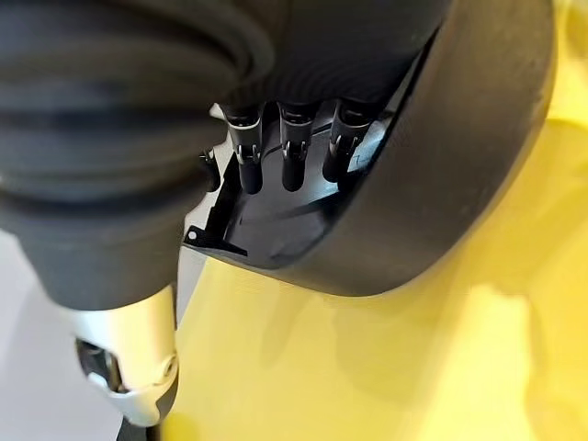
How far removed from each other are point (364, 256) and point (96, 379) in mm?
95

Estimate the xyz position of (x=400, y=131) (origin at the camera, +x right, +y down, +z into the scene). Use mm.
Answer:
(36, -30, 86)

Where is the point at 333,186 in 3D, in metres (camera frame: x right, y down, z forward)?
(0.031, -0.027, 0.162)

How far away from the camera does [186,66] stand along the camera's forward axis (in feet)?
0.152

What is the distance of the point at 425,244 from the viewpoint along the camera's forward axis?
115mm

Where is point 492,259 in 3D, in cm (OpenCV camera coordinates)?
(10.8, 1.3, 14.6)

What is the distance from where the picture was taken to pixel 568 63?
5.56 inches

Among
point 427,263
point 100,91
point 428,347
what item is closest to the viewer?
point 100,91

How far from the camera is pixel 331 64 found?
0.071 meters

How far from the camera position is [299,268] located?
0.120 meters

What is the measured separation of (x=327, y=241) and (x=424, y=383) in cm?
10.9

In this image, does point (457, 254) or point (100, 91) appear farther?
point (457, 254)

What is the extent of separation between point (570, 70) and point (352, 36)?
156mm

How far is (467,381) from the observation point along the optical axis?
0.139 meters

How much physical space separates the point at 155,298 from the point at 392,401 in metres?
0.156

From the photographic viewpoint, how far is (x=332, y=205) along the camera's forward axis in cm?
15.7

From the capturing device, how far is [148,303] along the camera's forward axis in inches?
2.71

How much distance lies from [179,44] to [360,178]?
0.066m

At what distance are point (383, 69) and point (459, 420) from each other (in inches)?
6.13

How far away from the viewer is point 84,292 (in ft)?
0.199

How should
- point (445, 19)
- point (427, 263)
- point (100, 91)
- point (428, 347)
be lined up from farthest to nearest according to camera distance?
1. point (428, 347)
2. point (427, 263)
3. point (445, 19)
4. point (100, 91)

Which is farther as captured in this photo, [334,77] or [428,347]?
[428,347]

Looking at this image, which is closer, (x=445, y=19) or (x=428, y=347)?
(x=445, y=19)
